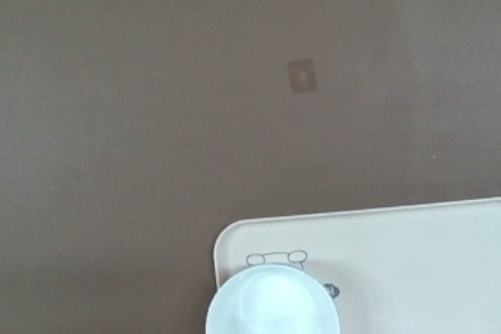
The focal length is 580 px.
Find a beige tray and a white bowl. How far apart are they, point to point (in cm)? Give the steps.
Beige tray: pixel (465, 272), depth ~ 55.5 cm
White bowl: pixel (272, 328), depth ~ 55.3 cm
Offset in the image plane ~ 19.4 cm
Depth offset = 55.5 - 55.3 = 0.2 cm
Straight-line distance = sqrt(offset in the image plane**2 + depth offset**2) = sqrt(19.4**2 + 0.2**2) = 19.4 cm
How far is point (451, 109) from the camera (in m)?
0.54
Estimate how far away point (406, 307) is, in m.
0.56
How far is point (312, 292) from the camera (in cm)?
53.3
